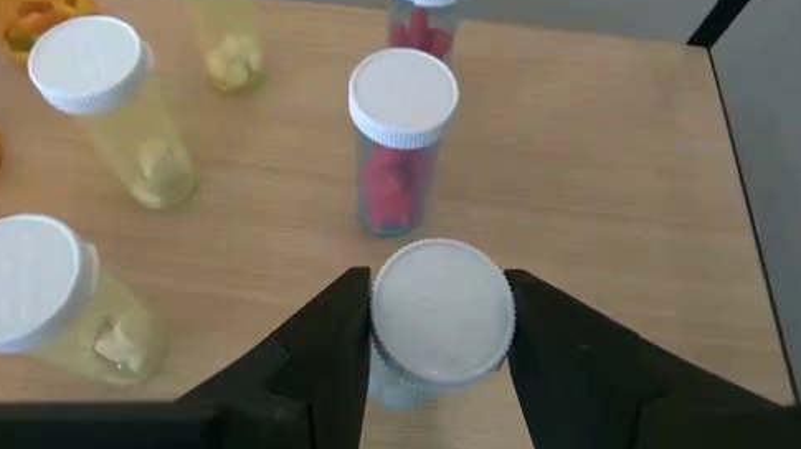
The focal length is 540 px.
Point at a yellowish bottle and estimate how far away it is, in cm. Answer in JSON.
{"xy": [93, 76], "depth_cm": 12.4}
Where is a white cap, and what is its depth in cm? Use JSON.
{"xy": [18, 273], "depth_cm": 10.0}
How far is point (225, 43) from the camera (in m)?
0.181
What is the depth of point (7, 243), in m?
0.103
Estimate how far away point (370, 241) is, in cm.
17.4
